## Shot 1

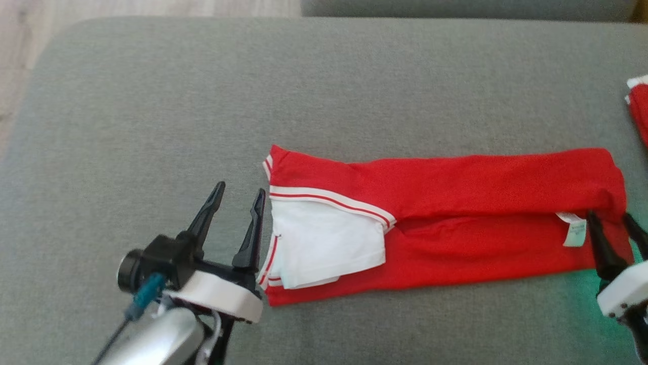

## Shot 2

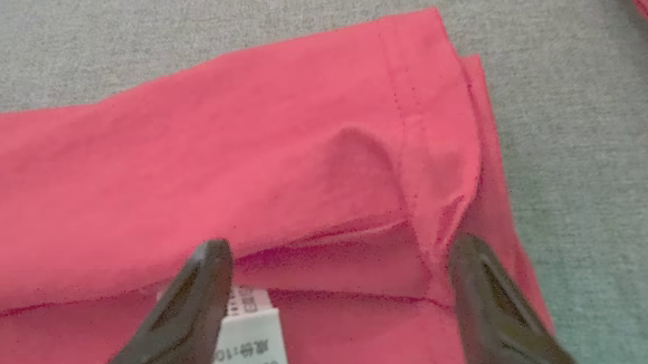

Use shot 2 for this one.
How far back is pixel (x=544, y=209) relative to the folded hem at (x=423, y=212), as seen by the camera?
From the viewpoint, pixel (x=544, y=209) is farther than the folded hem at (x=423, y=212) by approximately 22 mm.
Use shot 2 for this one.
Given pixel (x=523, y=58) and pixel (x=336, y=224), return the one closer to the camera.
Of pixel (x=336, y=224) and pixel (x=523, y=58), the one nearer the lens is pixel (x=336, y=224).
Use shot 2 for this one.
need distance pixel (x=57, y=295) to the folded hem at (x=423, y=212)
The distance of pixel (x=57, y=295) from the folded hem at (x=423, y=212) is about 90 mm.
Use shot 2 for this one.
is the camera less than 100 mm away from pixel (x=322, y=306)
No.
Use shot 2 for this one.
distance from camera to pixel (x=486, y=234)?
Measured from the camera, pixel (x=486, y=234) is 123 mm away.
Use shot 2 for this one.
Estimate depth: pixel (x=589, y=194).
Measured from the camera, pixel (x=589, y=194) is 140 mm away.
